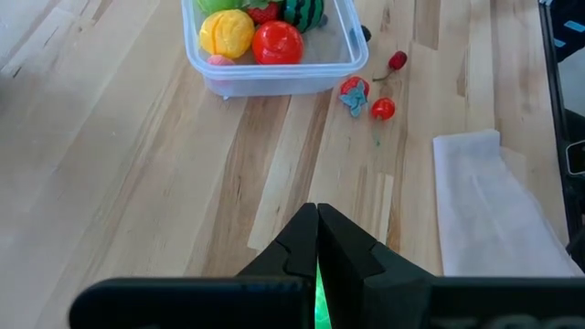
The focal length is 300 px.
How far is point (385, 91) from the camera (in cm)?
36.0
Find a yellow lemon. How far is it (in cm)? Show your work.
Pixel: (226, 33)
Edge pixels: (201, 26), (251, 38)
Span in the image = sqrt((251 - 201)^2 + (38 - 26)^2) = 51 px
True span: about 5.3 cm
Depth = focal length * true span / span in the image = 300 * 5.3 / 51 = 31.2 cm
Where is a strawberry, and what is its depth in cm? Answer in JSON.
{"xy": [260, 16], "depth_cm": 32.7}
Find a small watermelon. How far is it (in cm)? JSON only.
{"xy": [305, 16], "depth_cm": 33.7}
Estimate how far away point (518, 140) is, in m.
0.382
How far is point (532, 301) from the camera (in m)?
0.035
